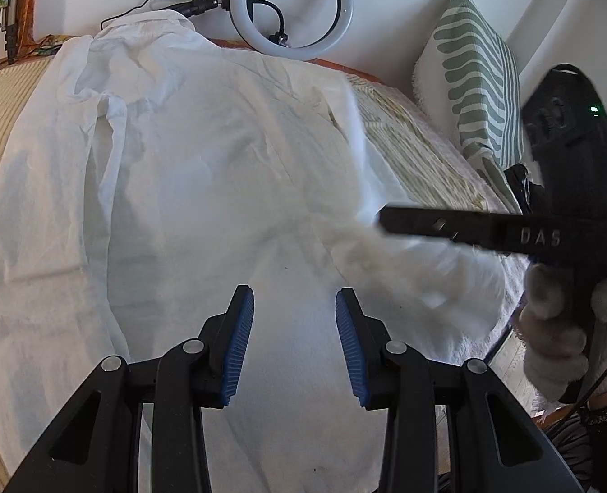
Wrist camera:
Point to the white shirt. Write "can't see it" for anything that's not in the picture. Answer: (202,174)
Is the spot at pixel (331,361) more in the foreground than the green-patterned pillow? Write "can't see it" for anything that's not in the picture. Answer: yep
